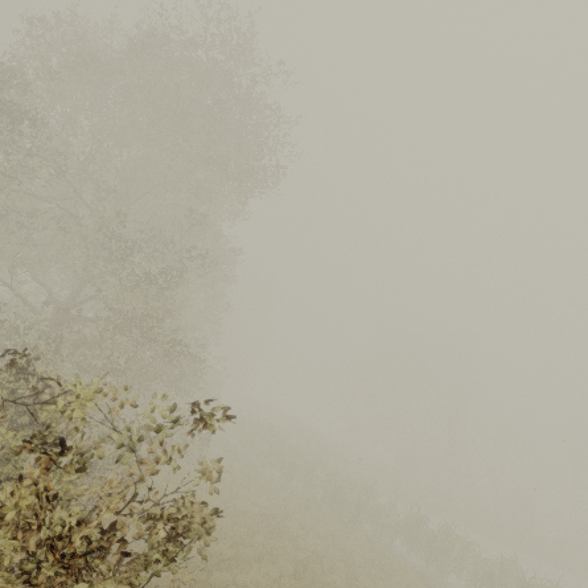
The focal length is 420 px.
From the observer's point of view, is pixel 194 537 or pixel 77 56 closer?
pixel 194 537

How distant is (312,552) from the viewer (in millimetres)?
14671

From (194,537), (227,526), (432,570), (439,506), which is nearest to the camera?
(194,537)

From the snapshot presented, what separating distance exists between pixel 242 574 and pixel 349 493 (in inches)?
471

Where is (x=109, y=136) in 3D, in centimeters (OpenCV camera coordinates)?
(-796, -698, 1901)

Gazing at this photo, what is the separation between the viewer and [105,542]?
10.6 ft

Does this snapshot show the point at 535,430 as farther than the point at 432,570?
Yes

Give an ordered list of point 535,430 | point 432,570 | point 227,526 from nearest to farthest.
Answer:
point 227,526
point 432,570
point 535,430

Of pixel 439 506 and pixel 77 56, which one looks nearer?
pixel 77 56

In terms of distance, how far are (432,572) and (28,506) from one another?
20256mm

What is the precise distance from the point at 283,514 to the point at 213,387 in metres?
17.5

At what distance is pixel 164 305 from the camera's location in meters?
15.6

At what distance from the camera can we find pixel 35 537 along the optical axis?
113 inches

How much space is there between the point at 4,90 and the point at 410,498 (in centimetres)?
3292

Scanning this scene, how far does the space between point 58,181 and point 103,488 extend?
51.1 ft

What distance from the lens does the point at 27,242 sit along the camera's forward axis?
16.4 metres

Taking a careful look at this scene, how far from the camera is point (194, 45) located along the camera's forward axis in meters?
16.4
